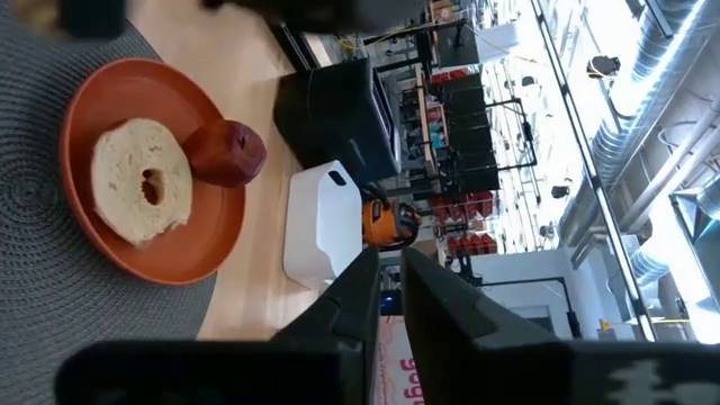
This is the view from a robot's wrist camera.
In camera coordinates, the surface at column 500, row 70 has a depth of 4.19 metres.
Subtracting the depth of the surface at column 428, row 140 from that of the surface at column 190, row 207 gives -2.93 metres.
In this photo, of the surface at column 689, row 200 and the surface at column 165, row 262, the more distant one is the surface at column 689, row 200.
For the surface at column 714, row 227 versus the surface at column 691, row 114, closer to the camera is the surface at column 714, row 227.
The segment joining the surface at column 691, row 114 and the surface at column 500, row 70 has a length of 1.93 metres.
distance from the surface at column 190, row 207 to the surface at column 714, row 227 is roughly 2.89 metres
